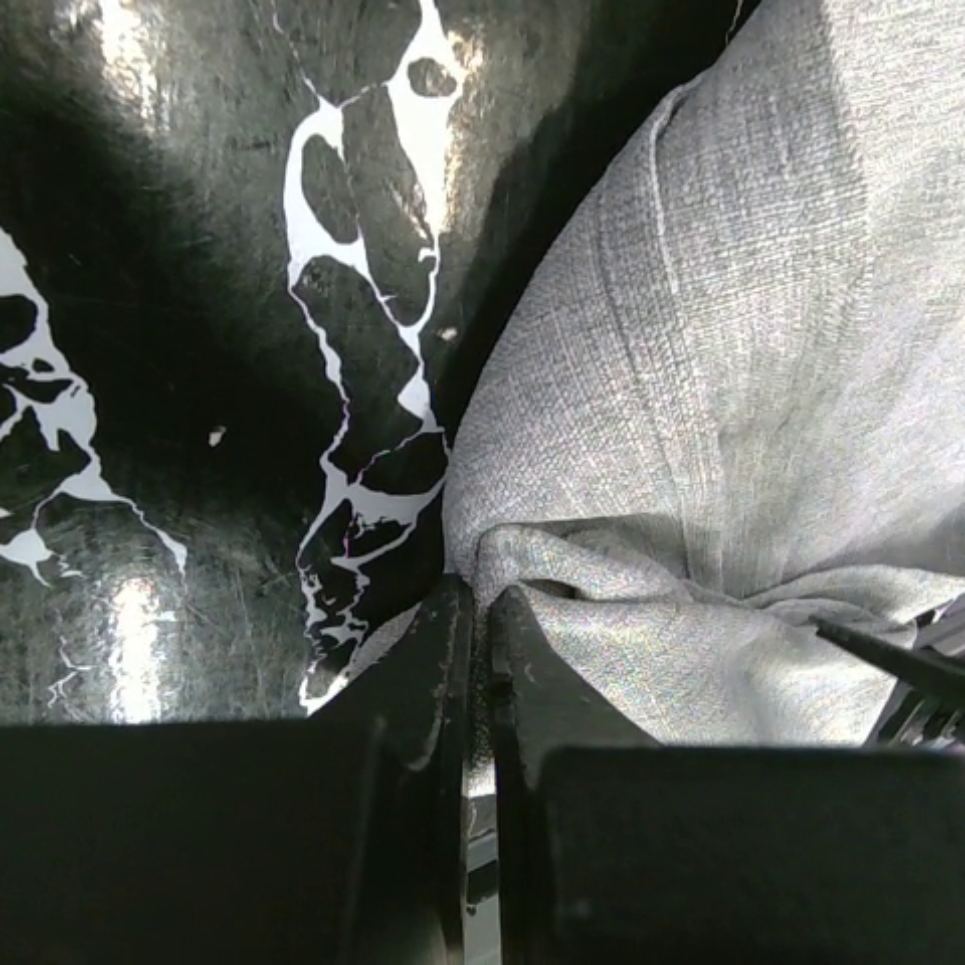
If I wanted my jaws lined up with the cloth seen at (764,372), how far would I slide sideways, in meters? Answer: 0.057 right
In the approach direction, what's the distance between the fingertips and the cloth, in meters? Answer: 0.043
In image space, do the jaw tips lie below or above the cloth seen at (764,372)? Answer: below
